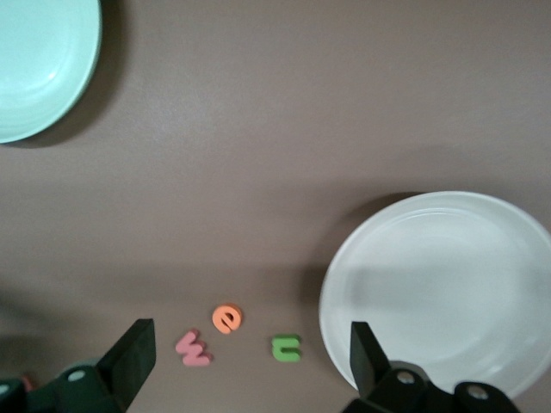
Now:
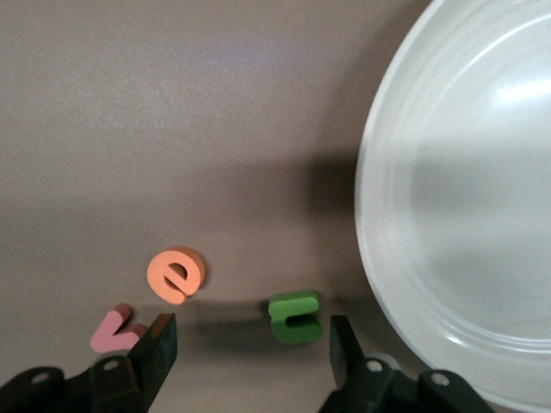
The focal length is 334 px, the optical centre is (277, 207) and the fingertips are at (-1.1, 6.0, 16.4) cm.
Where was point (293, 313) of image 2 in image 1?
[285, 346]
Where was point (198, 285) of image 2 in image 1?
[238, 325]
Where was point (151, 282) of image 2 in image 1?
[213, 320]
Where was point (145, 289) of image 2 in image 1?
[209, 323]
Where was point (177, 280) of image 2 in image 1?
[228, 321]
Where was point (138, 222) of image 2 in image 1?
[211, 288]
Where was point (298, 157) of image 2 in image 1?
[299, 265]
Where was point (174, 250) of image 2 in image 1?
[228, 306]
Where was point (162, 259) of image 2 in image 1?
[221, 309]
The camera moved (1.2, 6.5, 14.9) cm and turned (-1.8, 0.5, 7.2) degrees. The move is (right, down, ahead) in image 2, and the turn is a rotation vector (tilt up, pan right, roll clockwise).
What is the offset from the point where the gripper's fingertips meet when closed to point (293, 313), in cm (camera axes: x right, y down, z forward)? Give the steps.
In image 1: (285, 346)
Lens distortion: small
Corrected for the turn = (285, 346) rotated by (1.8, -0.5, -7.2) degrees = (298, 332)
Shift in y = 332 - 313 = 19 px
Pixels from centre = 332 - 207 = 125 px
Depth = (focal length × move down - pixels from centre × move ahead) / shift = (334 × 6.5 - 125 × 14.9) / 19 = (2171 - 1862.5) / 19 = 308.5 / 19 = 16.2 cm
Right of the camera = (x - centre x) × depth / focal length = (293 - 277) × 16.2 / 334 = 0.8 cm
Down from the camera = (y - centre y) × depth / focal length = (313 - 207) × 16.2 / 334 = 5.1 cm
Offset = (right, down, depth) - fingertips = (0.8, 5.1, 16.2) - (-1.1, 6.0, 16.4) = (1.9, -0.9, -0.2) cm
Would closing now pinch that exact spot? yes
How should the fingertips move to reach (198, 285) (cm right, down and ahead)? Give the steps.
In image 1: (238, 325)
Lens distortion: small
Corrected for the turn = (238, 325) rotated by (1.8, -0.5, -7.2) degrees = (250, 318)
Shift in x = 250 - 198 = 52 px
Pixels from centre = 250 - 277 = -27 px
Depth = (focal length × move right - pixels from centre × move ahead) / shift = (334 × 1.2 - (-27) × 14.9) / 52 = (400.8 - (-402.3)) / 52 = 803.1 / 52 = 15.4 cm
Right of the camera = (x - centre x) × depth / focal length = (198 - 277) × 15.4 / 334 = -3.6 cm
Down from the camera = (y - centre y) × depth / focal length = (285 - 207) × 15.4 / 334 = 3.6 cm
Offset = (right, down, depth) - fingertips = (-3.6, 3.6, 15.4) - (-1.1, 6.0, 16.4) = (-2.5, -2.4, -1.0) cm
Would closing now pinch that exact spot? no
